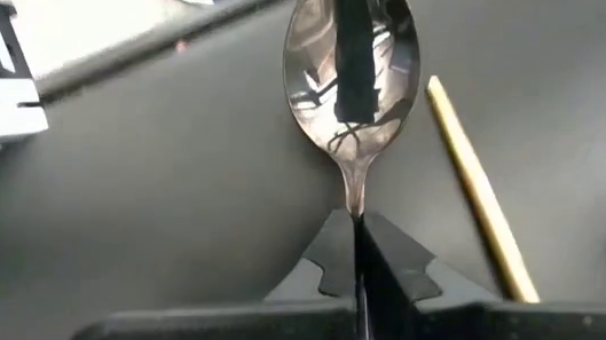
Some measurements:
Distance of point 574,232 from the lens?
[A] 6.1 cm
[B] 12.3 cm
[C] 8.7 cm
B
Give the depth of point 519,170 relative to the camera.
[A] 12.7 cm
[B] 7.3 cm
A
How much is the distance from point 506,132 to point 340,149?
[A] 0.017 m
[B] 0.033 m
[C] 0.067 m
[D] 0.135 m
C
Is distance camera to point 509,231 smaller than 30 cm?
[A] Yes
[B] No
A
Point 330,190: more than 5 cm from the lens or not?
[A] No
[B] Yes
B
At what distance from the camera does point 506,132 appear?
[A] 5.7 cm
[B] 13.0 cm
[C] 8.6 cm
B
